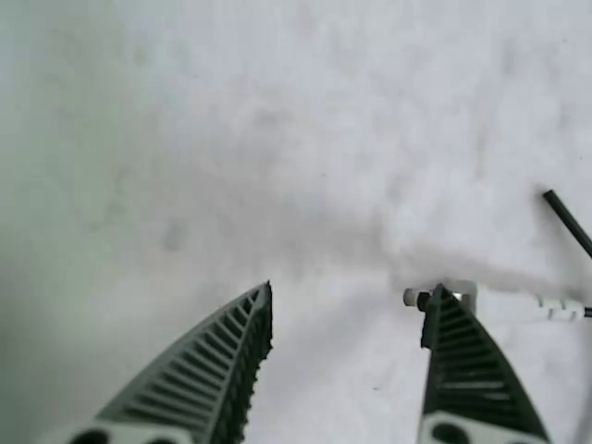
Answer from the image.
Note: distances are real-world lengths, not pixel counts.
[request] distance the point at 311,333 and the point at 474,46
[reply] The estimated distance from the point at 474,46 to the point at 311,333 is 105 mm.
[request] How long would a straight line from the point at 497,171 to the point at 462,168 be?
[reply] Measured in 3D, the distance from the point at 497,171 to the point at 462,168 is 11 mm.
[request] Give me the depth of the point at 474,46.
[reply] In this image, the depth of the point at 474,46 is roughly 128 mm.
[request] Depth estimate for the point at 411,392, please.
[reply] The camera sees the point at 411,392 at a depth of 144 mm.
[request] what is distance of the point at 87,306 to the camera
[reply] The distance between the lens and the point at 87,306 is 147 mm.
